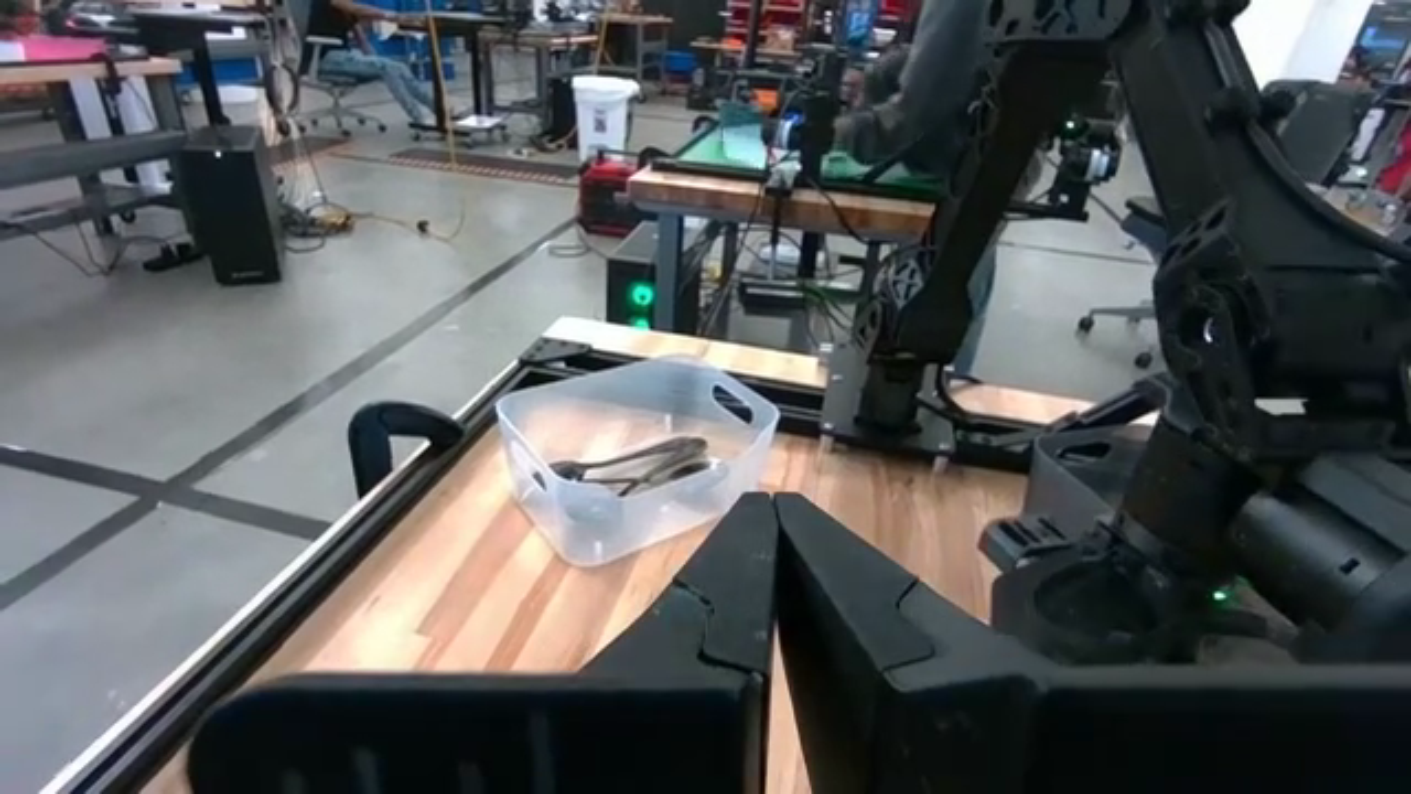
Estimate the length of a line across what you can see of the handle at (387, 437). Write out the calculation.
Actual span ≈ 8.8 cm
Edge pixels: (350, 458), (437, 410)
Span in pixels = √((437 − 350)² + (458 − 410)²) = 99 px
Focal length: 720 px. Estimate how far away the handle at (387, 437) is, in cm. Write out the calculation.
Depth = focal length × actual span / span in pixels = 720 × 8.8 / 99 = 64.0 cm
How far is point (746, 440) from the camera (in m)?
0.622
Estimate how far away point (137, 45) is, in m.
3.227
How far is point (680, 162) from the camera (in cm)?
177.5
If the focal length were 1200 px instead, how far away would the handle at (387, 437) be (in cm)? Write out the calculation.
Depth = focal length × actual span / span in pixels = 1200 × 8.8 / 99 = 106.7 cm
